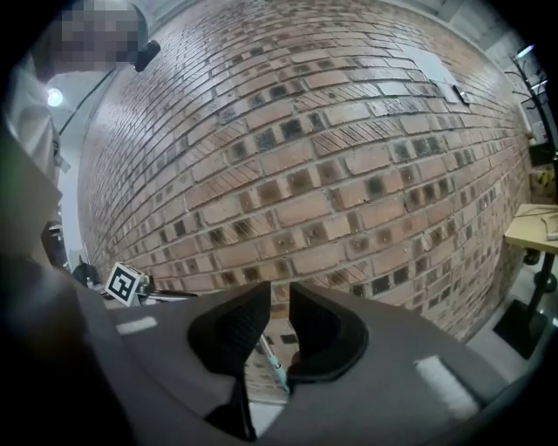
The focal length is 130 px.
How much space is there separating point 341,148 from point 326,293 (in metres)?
0.28

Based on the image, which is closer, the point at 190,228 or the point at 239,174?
the point at 239,174

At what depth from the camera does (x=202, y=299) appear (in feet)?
0.21

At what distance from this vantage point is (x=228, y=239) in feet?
1.04

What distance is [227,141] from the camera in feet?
0.97

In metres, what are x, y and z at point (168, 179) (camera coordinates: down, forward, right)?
(-0.129, 0.341, -0.355)

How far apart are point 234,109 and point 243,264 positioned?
1.349ft

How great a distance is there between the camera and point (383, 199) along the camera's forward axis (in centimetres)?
24.4

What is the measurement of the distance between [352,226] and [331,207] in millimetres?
63

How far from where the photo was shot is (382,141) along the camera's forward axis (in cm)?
23.0

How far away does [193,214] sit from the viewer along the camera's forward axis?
33.1 cm

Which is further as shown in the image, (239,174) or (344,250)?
(239,174)

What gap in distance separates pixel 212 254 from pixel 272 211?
0.21m

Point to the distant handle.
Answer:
[272, 361]

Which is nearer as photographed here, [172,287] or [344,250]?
[344,250]

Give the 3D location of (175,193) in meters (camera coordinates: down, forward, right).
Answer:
(-0.077, 0.339, -0.316)

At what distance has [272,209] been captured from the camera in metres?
0.29

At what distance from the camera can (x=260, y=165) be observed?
0.28 meters
